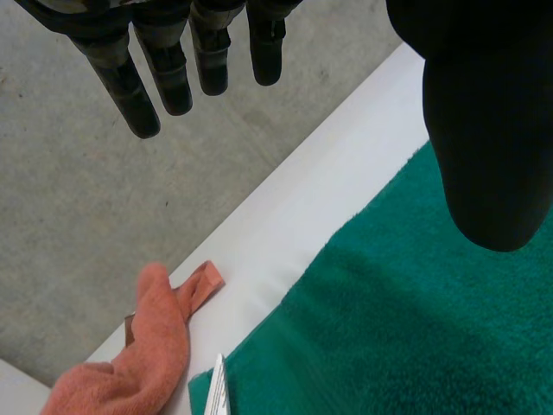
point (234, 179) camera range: 67.2 cm
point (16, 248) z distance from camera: 54.3 cm
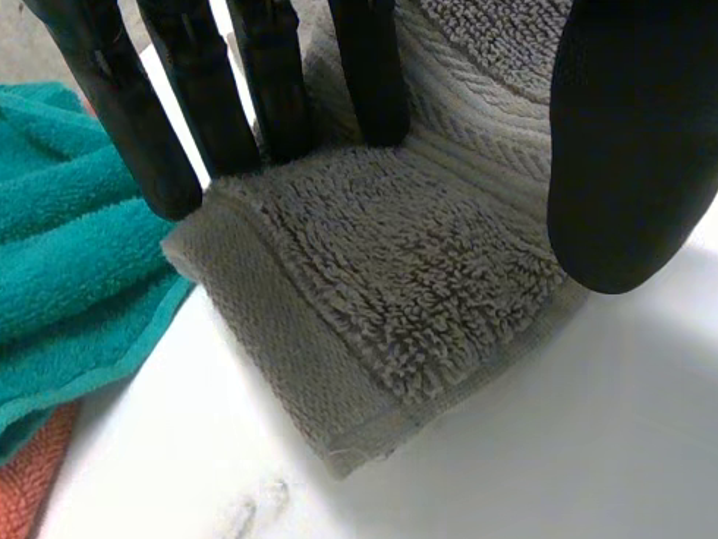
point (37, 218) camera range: 23.3 cm
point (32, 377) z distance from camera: 17.9 cm
